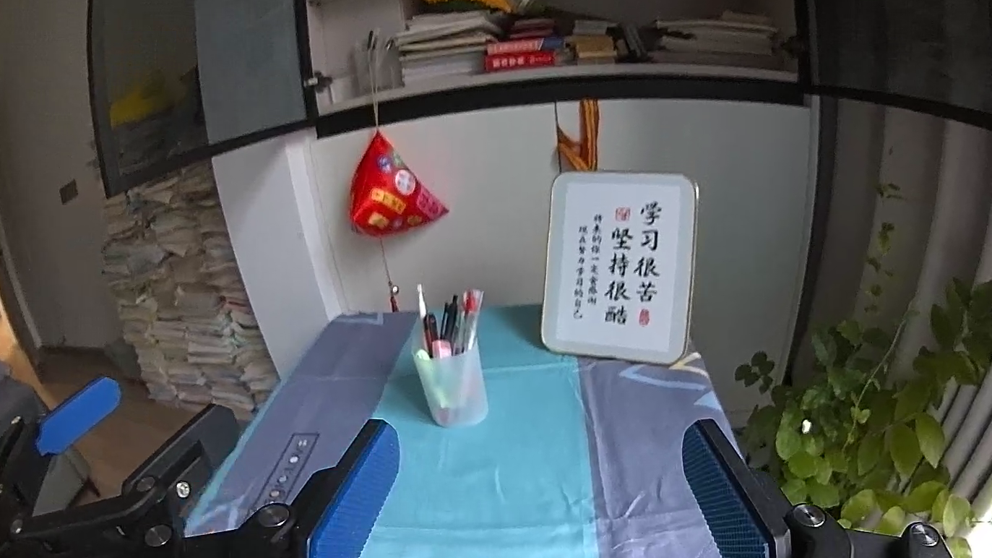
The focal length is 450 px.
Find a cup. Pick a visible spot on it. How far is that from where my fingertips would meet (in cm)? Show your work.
Where the fingertips would meet: at (546, 428), depth ~ 12.9 cm
Cup: at (451, 380), depth ~ 44.8 cm
Ahead = object depth - fingertip depth = 44.8 - 12.9 = 31.9 cm
Right of the fingertips ~ -9.5 cm
Down from the fingertips ~ 4.1 cm
Total distance = sqrt(ahead**2 + right**2 + down**2) = sqrt(31.9**2 + (-9.5)**2 + 4.1**2) = 33.5 cm
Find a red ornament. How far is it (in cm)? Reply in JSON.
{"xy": [391, 201], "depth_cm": 74.4}
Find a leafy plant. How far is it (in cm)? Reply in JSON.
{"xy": [853, 442], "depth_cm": 51.4}
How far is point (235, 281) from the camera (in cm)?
100.6
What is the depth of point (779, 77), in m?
0.713
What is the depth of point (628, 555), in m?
0.318
